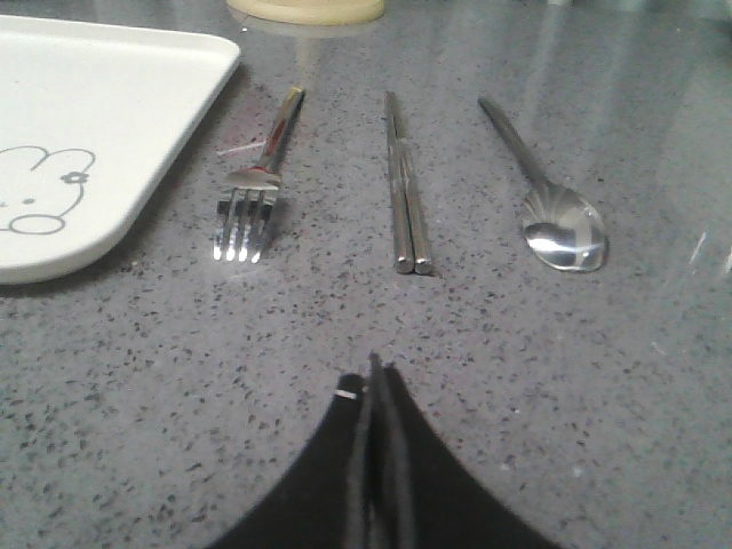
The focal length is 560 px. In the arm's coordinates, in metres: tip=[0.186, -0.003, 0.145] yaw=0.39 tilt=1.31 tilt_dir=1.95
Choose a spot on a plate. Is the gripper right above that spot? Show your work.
Plate: pixel (103, 102)
Going straight down, the gripper lands at: (372, 520)
Offset right in the image ≈ -0.150 m
Offset up in the image ≈ 0.236 m
Image right, in the arm's axes = (cos(yaw), sin(yaw)) = (cos(0.39), sin(0.39)) = (0.925, 0.380)
Image up, in the arm's axes = (-sin(yaw), cos(yaw)) = (-0.380, 0.925)
Move = offset right × image right + offset up × image up = -0.150 × (0.925, 0.380) + 0.236 × (-0.380, 0.925) = (-0.228, 0.161) m
New position = tip + move = (0.186, -0.003) + (-0.228, 0.161) = (-0.042, 0.158) m
Distance to move = √((-0.228)² + 0.161²) = 0.279 m
Lined up (within 0.02 m)? 0.279 ≥ 0.02, so no
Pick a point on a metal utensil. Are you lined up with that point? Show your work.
Metal utensil: pixel (565, 235)
Going straight down, the gripper lands at: (372, 520)
Offset right in the image ≈ 0.085 m
Offset up in the image ≈ 0.130 m
Image right, in the arm's axes = (cos(yaw), sin(yaw)) = (cos(0.39), sin(0.39)) = (0.925, 0.380)
Image up, in the arm's axes = (-sin(yaw), cos(yaw)) = (-0.380, 0.925)
Move = offset right × image right + offset up × image up = 0.085 × (0.925, 0.380) + 0.130 × (-0.380, 0.925) = (0.029, 0.153) m
New position = tip + move = (0.186, -0.003) + (0.029, 0.153) = (0.215, 0.150) m
Distance to move = √(0.029² + 0.153²) = 0.156 m
Lined up (within 0.02 m)? 0.156 ≥ 0.02, so no
